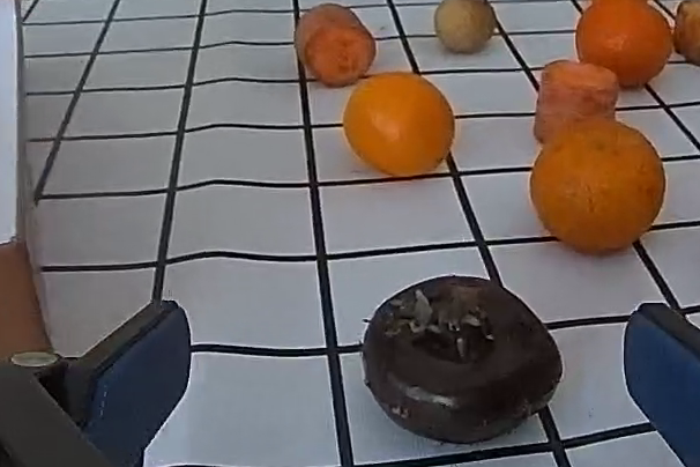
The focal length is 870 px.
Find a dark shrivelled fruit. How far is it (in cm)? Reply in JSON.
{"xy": [463, 361], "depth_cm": 17.9}
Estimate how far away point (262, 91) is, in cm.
34.4
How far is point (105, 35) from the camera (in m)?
0.394
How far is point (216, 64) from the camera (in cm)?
36.5
